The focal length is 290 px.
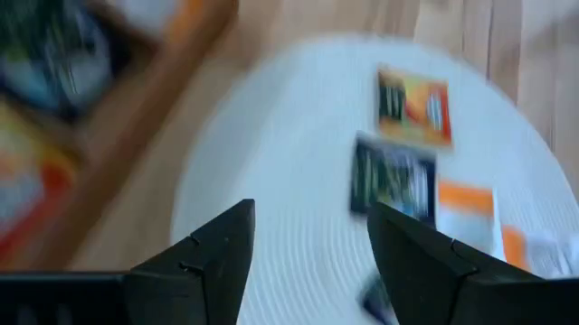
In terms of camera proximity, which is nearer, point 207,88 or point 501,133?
point 207,88

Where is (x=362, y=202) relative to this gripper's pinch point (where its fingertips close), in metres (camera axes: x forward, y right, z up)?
(0.121, 0.045, -0.010)

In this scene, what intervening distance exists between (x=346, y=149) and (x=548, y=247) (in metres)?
0.214

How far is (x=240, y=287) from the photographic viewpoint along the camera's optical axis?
0.278 feet

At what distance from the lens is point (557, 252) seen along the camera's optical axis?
0.270m

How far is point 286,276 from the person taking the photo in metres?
0.202

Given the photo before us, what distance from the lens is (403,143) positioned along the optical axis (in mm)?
257

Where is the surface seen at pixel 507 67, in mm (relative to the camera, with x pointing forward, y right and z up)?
(324, 242, 110)

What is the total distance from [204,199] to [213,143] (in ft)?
0.134

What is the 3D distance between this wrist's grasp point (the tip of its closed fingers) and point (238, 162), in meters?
0.117

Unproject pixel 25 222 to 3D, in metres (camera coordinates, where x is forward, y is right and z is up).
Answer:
(0.140, -0.129, -0.028)

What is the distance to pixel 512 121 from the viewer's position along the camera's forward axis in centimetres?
30.2

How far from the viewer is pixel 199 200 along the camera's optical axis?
7.88 inches

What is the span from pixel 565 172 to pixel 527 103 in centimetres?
8.2

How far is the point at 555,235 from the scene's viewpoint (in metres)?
0.276

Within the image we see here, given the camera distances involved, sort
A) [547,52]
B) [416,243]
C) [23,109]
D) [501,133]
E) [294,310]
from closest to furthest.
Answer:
[416,243]
[23,109]
[294,310]
[501,133]
[547,52]

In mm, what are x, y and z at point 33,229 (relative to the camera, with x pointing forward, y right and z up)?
(139, -124, -31)

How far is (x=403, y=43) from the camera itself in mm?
290

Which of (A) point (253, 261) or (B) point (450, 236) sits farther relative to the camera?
(B) point (450, 236)

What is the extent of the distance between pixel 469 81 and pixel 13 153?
0.368 m

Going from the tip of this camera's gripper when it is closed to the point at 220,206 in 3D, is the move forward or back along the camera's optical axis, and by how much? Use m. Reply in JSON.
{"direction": "forward", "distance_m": 0.093}

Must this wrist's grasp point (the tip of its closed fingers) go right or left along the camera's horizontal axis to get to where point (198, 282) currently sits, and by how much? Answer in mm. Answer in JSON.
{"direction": "left", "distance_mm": 28}

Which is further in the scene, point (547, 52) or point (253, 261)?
point (547, 52)

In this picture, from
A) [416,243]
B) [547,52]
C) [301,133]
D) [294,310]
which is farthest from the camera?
[547,52]

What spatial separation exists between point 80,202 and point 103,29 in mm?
106

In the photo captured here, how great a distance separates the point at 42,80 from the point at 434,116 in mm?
296

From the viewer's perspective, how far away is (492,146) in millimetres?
285
